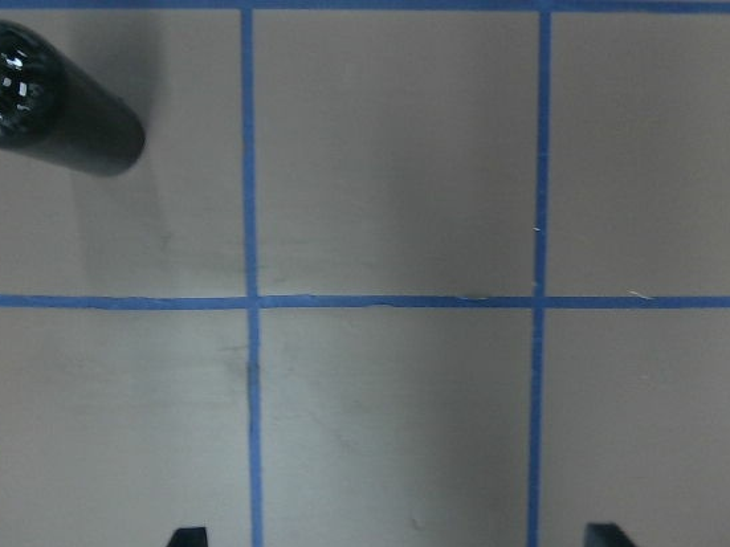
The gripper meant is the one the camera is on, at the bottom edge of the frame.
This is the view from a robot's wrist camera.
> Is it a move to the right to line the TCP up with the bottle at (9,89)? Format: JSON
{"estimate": false}
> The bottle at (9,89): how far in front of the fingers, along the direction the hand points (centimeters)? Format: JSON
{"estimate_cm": 18.7}
